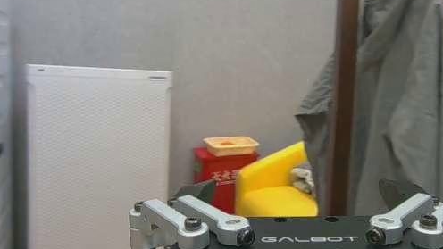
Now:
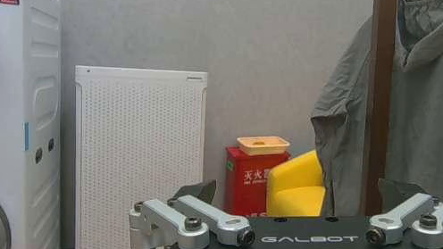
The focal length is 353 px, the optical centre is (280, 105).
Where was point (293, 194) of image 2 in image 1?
[262, 194]
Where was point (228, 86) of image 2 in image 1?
[194, 85]
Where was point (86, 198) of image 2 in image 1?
[40, 205]
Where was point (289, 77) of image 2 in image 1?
[258, 76]
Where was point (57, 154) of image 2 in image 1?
[7, 160]
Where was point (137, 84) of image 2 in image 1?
[97, 84]
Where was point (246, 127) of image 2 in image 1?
[213, 127]
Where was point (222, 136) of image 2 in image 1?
[189, 137]
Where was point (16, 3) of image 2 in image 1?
out of view
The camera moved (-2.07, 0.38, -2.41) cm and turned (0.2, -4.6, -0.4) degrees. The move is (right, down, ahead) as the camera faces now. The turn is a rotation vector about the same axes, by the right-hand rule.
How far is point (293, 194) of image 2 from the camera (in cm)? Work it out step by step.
Same point in image 1: (262, 194)
Lens distortion: small
Corrected for the turn = (262, 194) rotated by (-0.2, 4.6, 0.4) degrees = (290, 195)
Disparity in x = 290 - 293 = -3 px, too small to triangulate
Estimated depth: about 197.5 cm
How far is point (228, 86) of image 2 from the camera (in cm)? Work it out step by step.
Same point in image 1: (194, 85)
Lens distortion: small
Corrected for the turn = (194, 85) rotated by (-0.2, 4.6, 0.4) degrees = (224, 86)
Disparity in x = 224 - 228 = -4 px, too small to triangulate
Estimated depth: about 216.5 cm
